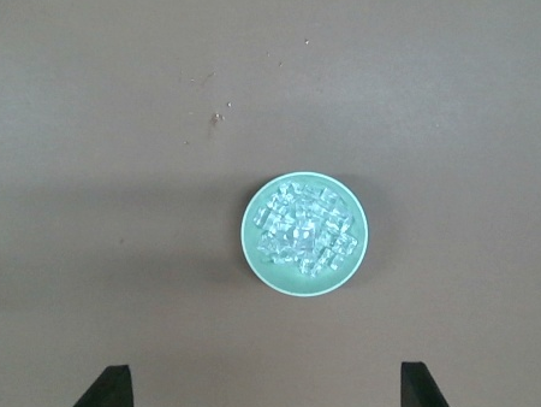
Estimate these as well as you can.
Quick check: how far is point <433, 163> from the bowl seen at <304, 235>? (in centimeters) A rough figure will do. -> 17 cm
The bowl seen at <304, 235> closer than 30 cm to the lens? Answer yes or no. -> no
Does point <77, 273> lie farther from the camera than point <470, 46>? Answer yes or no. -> yes
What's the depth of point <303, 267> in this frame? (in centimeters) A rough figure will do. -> 52 cm
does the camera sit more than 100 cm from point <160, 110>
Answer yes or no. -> no
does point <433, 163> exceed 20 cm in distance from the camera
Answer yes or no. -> yes
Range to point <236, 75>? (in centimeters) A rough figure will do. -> 52 cm
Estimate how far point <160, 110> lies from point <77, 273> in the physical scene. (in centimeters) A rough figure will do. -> 22 cm
